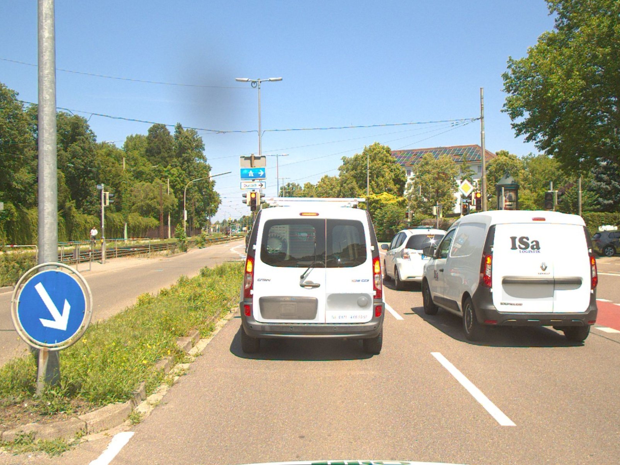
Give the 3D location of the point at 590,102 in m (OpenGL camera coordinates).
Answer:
(21.57, 9.56, -47.46)

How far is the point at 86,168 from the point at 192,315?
6762cm

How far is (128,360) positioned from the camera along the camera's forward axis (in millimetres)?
6407

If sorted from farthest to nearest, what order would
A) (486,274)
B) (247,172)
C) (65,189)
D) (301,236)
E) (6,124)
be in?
(65,189) > (6,124) > (247,172) > (301,236) > (486,274)

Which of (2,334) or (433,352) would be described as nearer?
(433,352)

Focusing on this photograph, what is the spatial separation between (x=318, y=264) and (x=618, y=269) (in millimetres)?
20203

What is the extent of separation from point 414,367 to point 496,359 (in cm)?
121

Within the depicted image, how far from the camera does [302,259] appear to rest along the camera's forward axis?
8.97 m

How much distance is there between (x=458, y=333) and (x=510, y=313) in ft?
4.21

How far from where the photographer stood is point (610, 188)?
6040 centimetres

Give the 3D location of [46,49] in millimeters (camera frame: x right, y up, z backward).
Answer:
(-2281, 1515, -5473)

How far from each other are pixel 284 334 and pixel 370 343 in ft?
3.47

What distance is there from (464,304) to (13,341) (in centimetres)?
644

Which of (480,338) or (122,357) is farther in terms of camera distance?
(480,338)

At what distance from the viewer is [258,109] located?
103ft

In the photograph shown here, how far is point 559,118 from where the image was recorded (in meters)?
47.1

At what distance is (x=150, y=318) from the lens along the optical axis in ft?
31.0

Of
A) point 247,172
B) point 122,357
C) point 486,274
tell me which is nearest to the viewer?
point 122,357

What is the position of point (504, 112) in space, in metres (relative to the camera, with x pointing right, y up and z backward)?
(13.66, 8.04, -43.56)

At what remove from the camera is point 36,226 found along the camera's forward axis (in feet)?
173

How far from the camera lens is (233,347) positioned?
26.6ft

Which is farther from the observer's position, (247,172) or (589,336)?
(247,172)

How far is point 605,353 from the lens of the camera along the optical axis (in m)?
7.92
